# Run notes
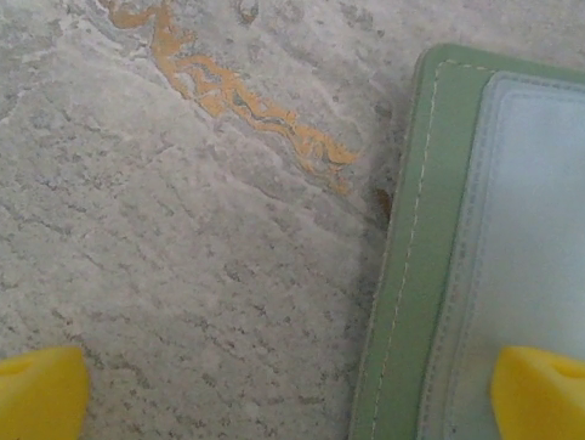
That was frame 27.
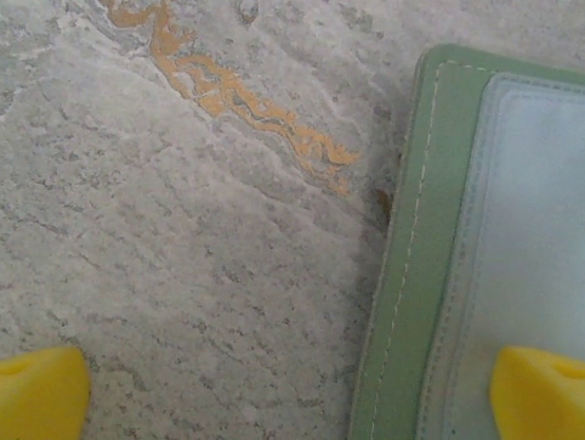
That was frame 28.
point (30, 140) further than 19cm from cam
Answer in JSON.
{"result": false}
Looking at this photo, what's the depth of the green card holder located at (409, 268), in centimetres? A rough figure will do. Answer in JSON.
{"result_cm": 9}
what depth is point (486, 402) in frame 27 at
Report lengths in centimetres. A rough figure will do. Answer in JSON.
{"result_cm": 10}
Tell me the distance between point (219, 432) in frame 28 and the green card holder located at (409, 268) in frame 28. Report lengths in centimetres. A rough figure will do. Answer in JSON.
{"result_cm": 5}
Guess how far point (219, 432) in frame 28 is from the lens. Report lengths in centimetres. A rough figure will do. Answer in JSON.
{"result_cm": 10}
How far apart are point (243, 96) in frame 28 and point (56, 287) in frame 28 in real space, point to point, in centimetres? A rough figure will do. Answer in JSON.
{"result_cm": 5}
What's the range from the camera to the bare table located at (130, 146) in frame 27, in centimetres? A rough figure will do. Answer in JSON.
{"result_cm": 10}
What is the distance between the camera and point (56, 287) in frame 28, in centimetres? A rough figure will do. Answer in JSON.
{"result_cm": 10}
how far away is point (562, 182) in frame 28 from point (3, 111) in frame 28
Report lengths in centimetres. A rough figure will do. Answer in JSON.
{"result_cm": 11}
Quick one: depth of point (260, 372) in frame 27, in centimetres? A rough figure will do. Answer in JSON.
{"result_cm": 10}
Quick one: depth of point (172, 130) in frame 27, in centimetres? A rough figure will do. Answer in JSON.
{"result_cm": 10}
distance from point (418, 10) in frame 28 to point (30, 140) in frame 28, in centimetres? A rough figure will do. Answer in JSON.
{"result_cm": 9}
